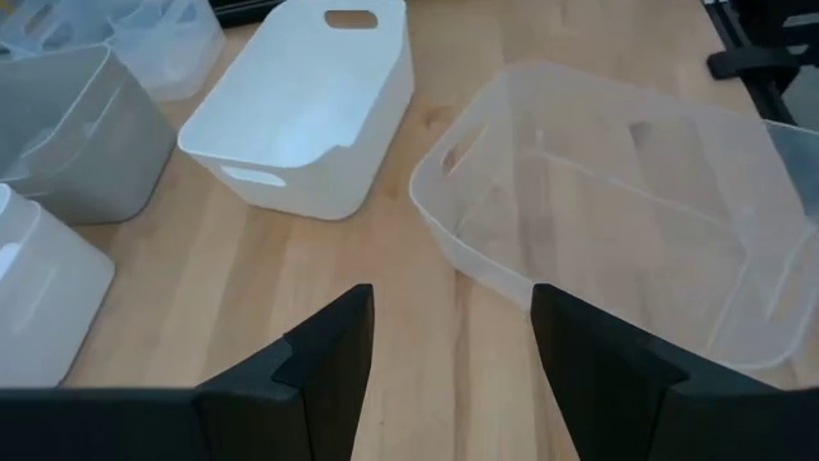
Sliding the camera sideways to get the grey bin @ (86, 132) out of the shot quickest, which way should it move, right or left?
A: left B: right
B: right
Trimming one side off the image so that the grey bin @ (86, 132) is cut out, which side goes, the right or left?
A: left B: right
A: left
